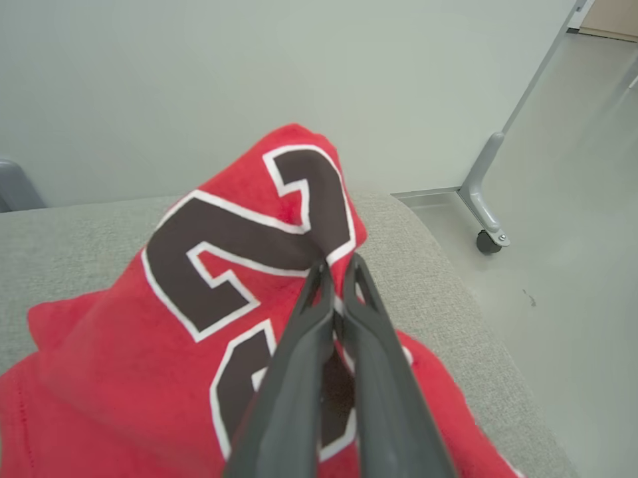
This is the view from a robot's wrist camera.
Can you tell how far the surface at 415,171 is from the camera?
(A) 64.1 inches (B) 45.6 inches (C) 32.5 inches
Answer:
C
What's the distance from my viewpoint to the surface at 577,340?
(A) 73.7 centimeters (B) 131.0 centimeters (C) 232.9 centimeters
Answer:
A
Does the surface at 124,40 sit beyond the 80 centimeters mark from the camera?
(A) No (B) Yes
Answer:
A
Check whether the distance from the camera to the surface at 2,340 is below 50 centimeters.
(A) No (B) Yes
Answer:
B
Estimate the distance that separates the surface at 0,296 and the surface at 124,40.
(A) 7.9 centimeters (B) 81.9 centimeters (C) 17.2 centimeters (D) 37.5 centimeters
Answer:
D
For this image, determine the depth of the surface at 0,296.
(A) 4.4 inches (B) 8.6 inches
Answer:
B
